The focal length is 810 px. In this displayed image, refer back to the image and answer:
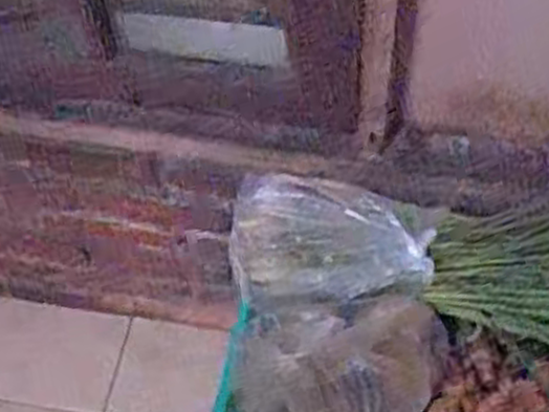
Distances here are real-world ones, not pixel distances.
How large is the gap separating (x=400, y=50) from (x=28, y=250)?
2.296ft

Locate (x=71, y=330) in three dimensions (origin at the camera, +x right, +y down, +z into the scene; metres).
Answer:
(-0.358, 0.223, 1.447)

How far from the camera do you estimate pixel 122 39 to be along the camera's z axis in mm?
969

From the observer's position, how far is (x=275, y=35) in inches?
36.77

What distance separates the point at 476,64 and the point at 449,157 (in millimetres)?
116

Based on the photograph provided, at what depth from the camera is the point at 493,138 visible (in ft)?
3.321

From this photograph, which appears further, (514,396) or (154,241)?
(154,241)

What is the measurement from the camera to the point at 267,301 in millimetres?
890

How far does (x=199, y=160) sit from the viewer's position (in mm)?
1061

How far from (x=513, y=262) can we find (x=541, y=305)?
2.16 inches

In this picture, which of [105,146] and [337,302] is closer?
[337,302]

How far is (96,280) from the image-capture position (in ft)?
4.455

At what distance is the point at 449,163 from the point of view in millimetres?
1026

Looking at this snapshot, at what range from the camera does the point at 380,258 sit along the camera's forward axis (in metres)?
0.856

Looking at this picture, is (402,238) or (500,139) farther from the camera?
(500,139)

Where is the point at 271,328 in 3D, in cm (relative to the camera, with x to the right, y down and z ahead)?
(-0.2, 13.4, 88.0)

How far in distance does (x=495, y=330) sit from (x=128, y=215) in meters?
0.554

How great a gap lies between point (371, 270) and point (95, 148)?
0.420m

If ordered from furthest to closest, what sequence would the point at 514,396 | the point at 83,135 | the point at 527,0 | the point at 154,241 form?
the point at 154,241 → the point at 83,135 → the point at 527,0 → the point at 514,396

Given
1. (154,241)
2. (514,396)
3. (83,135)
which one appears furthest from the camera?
(154,241)

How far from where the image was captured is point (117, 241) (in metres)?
1.234

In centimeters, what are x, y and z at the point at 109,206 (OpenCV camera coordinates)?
(-22.9, 0.3, 116.0)

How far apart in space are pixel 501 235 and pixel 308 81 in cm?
28.3
